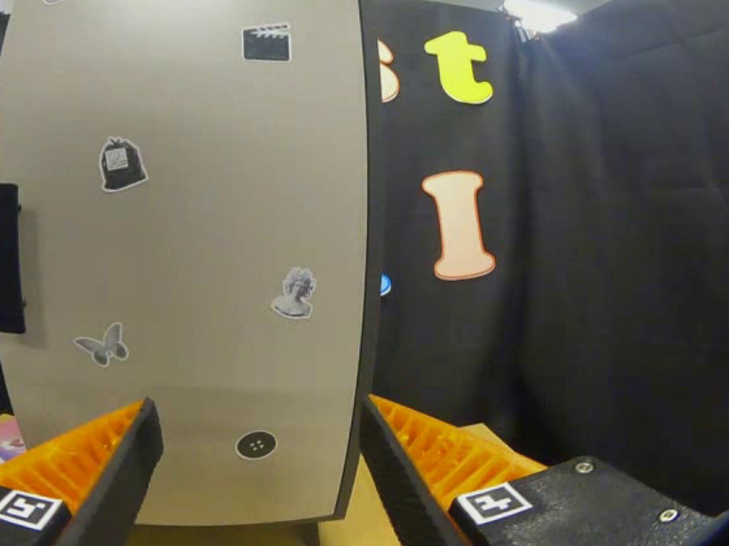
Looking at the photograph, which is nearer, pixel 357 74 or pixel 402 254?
pixel 357 74

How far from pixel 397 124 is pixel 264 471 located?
3.260ft

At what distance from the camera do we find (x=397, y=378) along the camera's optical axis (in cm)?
100.9

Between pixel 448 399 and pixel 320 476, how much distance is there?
68.5 cm

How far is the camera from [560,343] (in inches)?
39.97

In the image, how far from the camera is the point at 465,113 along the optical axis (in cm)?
113.9

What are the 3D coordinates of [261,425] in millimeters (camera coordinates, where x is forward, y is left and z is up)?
(386, 93, -177)

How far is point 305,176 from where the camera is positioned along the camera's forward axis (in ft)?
1.18

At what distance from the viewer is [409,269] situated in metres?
1.03

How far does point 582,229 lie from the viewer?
3.297ft

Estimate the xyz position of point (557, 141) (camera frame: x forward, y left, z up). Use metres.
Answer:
(1.078, -0.590, 0.399)

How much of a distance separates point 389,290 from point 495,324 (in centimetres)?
32.1

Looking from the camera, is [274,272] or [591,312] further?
[591,312]

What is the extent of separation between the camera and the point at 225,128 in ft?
1.06

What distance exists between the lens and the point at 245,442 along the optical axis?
0.38 m

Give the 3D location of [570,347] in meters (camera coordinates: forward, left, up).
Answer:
(0.990, -0.551, -0.233)

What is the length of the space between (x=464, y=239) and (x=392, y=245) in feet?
0.66

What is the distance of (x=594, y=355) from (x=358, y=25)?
97.7 centimetres

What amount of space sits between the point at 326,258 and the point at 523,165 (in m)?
0.99

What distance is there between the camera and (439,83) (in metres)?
1.14

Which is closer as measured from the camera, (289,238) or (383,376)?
(289,238)
